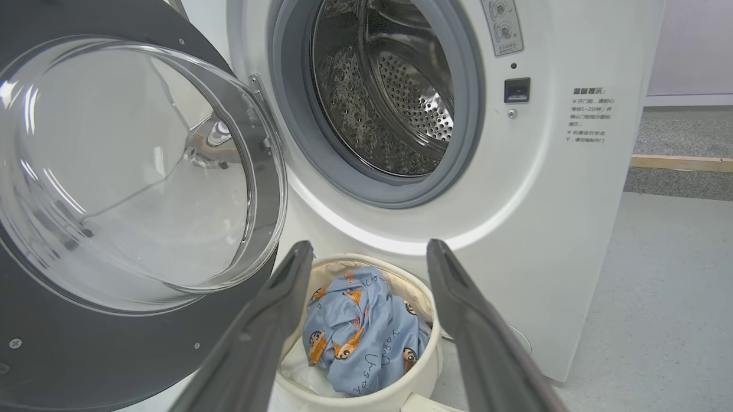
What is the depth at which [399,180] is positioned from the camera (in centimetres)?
46.7

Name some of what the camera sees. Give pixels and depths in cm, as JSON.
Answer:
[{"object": "basket", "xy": [359, 402], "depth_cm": 30.3}, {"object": "clothes", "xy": [365, 332], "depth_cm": 38.6}]

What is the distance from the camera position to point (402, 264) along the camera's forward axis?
0.468 metres

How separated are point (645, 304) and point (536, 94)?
504mm

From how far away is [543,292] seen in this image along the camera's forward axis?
1.099 ft

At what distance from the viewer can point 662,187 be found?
66.6 cm

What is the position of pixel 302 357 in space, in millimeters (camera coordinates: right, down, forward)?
(-99, 232, 439)

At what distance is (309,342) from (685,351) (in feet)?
1.886

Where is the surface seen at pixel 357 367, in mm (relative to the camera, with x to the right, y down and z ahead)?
(-12, 198, 353)

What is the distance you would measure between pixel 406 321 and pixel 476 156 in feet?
0.783

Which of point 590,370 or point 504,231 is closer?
point 504,231

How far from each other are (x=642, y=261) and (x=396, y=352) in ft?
1.806

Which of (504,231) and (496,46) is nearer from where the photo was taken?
(496,46)

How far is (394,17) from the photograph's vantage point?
0.535 meters

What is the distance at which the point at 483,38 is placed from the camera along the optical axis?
24.8cm

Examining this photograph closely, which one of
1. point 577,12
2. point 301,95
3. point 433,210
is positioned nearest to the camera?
point 577,12

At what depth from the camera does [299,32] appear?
1.303ft

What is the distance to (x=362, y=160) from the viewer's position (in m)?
0.523
